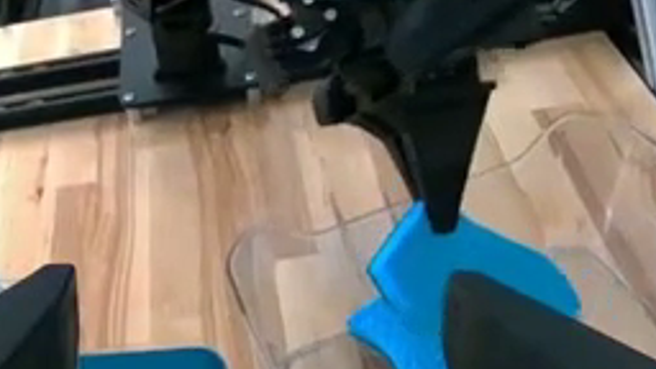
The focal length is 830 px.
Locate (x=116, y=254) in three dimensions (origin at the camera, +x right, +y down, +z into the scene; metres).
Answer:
(-0.158, 0.052, 0.605)

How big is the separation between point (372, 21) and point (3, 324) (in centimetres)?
35.4

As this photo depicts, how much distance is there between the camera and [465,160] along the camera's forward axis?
0.444m

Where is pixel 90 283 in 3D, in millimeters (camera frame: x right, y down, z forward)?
(-172, 71, 585)

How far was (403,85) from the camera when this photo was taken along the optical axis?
418 millimetres

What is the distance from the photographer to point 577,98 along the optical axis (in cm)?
69.7

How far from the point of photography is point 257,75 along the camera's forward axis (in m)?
0.728

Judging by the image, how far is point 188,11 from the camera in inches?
27.42

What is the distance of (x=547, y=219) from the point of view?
0.606 m

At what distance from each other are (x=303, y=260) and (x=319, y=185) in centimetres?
7.6

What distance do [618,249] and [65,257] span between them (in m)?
0.387

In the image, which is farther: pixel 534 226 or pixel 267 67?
pixel 267 67

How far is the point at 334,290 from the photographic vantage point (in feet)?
1.871

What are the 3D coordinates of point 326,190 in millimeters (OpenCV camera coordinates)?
(-4, 5, 641)

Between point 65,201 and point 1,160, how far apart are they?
0.301ft

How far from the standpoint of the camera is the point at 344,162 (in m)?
0.664

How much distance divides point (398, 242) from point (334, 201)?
17.1 centimetres

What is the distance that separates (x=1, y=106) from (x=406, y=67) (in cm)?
48.9

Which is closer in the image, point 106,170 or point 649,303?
point 649,303

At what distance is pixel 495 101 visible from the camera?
702mm
